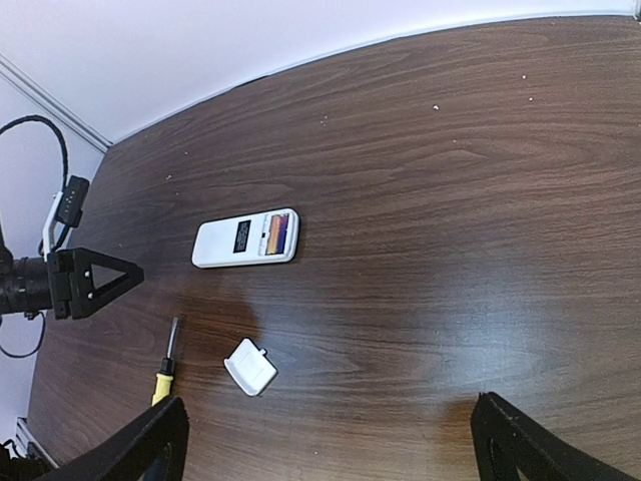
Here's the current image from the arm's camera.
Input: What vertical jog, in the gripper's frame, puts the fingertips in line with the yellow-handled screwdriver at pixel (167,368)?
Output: down 17.5cm
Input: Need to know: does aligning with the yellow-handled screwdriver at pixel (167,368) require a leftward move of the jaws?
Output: yes
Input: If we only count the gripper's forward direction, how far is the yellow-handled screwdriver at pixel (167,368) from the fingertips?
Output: 18.0cm
